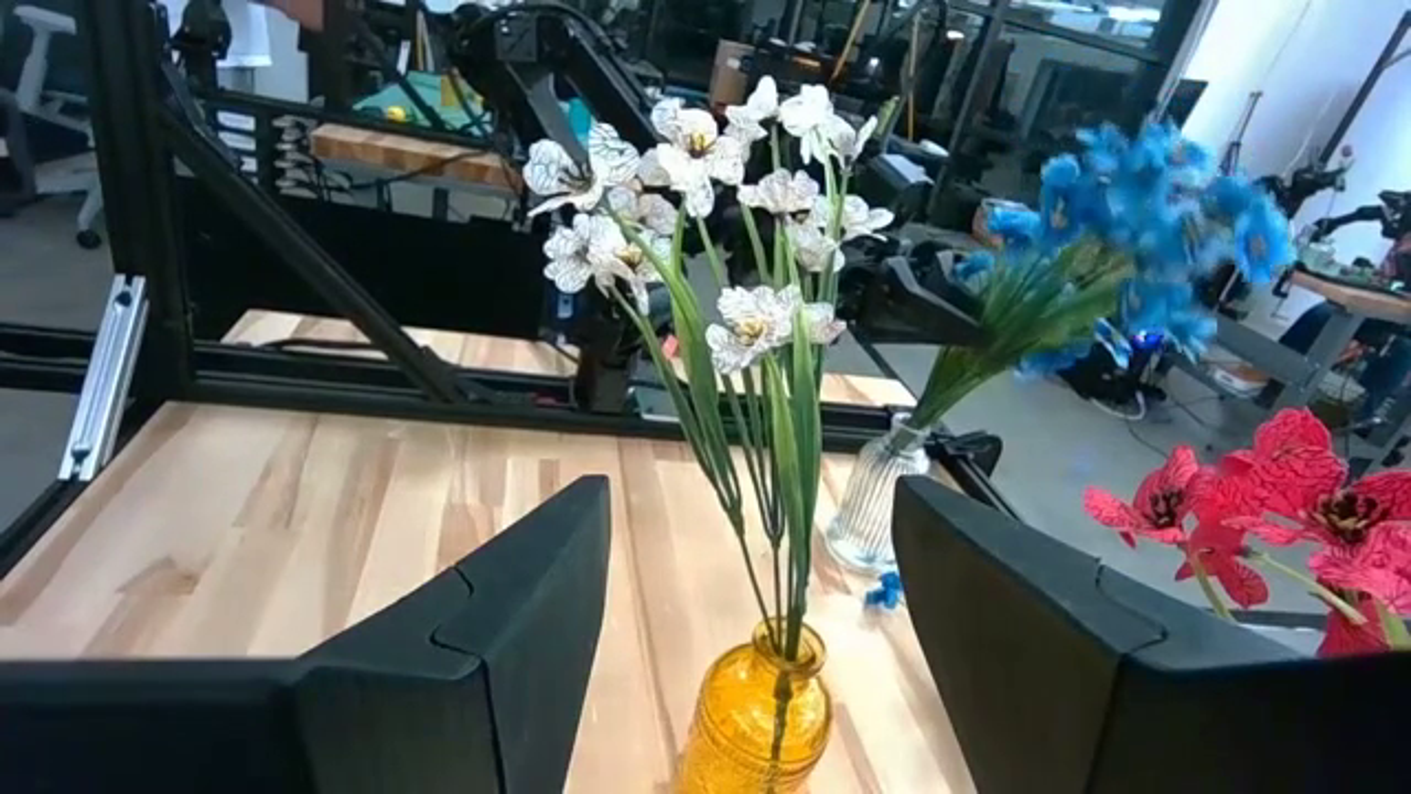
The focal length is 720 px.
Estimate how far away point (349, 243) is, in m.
1.517
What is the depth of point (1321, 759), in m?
0.044
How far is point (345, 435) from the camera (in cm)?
58.8
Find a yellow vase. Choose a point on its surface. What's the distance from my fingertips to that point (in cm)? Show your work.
Where the fingertips would meet: at (771, 514), depth ≈ 10.9 cm
Yellow vase: at (761, 724), depth ≈ 31.8 cm
Forward = object depth - fingertip depth = 31.8 - 10.9 = 20.9 cm
Right of the fingertips ≈ 1.6 cm
Down from the fingertips ≈ 13.0 cm
Distance = √(forward² + right² + down²) = √(20.9² + 1.6² + 13.0²) = 24.7 cm
